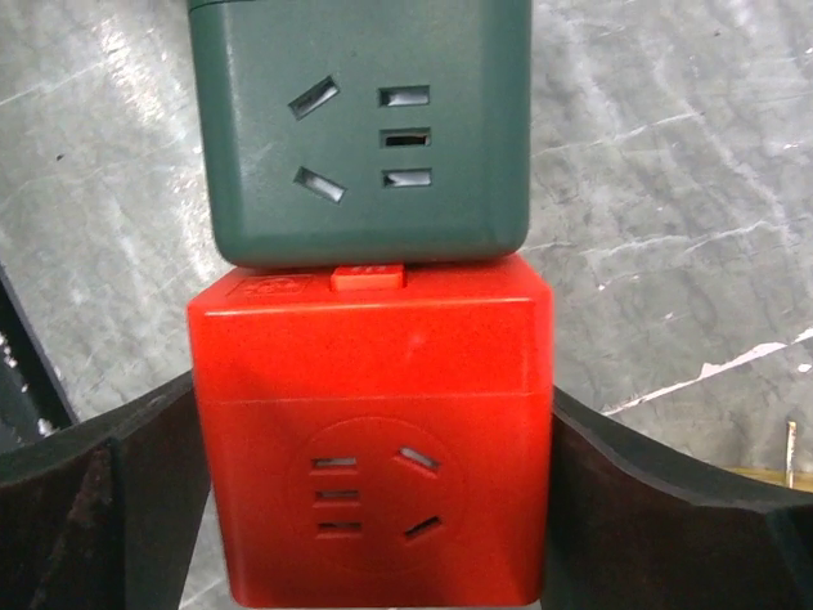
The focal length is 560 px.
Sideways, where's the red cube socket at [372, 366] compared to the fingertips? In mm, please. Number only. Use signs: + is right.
+4

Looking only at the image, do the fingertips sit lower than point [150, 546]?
no

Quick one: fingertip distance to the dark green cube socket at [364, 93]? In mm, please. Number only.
81

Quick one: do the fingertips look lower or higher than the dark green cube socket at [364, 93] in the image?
lower

